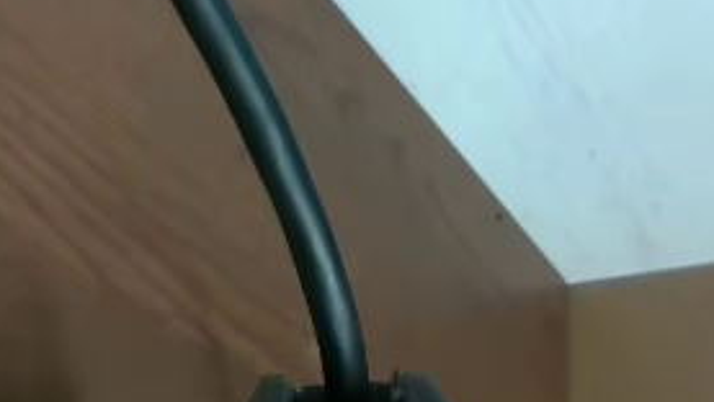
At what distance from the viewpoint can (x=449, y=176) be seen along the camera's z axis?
918 millimetres

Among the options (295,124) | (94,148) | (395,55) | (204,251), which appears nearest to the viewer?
(94,148)

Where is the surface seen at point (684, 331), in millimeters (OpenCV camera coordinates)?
(383, 150, 1016)

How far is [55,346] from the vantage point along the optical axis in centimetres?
44.4

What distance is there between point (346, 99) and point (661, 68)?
0.29m

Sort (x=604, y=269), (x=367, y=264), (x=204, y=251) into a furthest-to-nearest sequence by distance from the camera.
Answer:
(x=604, y=269) > (x=367, y=264) > (x=204, y=251)

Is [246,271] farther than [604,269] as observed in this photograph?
No

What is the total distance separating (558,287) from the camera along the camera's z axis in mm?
1182

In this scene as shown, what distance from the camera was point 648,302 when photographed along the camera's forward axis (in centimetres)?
105.9

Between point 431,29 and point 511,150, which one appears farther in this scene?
point 511,150

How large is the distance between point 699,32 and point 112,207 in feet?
1.74

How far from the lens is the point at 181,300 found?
0.53 meters

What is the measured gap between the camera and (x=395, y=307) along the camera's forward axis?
77.1 centimetres

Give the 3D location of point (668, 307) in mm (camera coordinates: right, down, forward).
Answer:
(375, 126, 1042)

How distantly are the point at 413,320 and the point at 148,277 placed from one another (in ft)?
1.13

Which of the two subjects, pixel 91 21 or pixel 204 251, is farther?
pixel 204 251

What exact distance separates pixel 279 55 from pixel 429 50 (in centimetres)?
18.5

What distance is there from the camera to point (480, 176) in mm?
977

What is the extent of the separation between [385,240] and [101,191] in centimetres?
34.1

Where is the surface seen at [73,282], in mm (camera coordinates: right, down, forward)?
(-156, 44, 459)

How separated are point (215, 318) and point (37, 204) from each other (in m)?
0.16

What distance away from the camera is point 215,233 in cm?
56.9

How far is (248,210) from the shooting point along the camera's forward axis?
1.981ft
